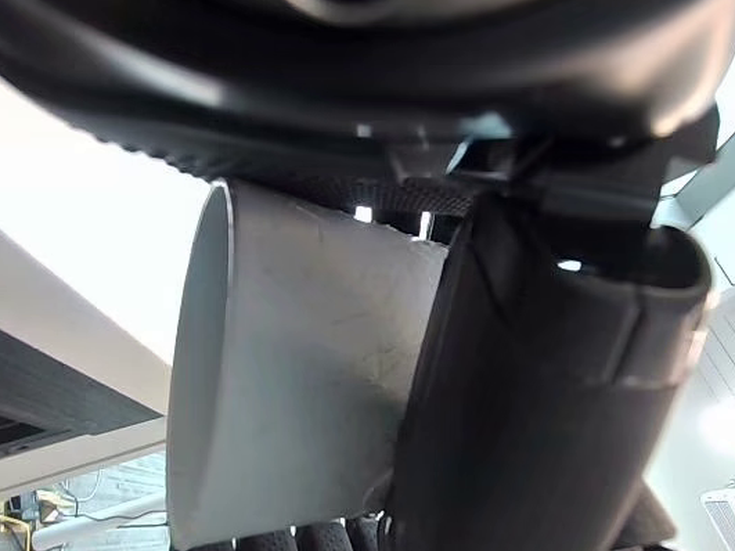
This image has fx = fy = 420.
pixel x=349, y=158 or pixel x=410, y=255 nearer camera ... pixel x=349, y=158
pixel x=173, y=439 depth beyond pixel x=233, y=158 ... 4 centimeters
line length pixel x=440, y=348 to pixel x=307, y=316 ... 3 centimeters
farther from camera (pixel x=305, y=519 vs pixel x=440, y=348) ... pixel x=305, y=519
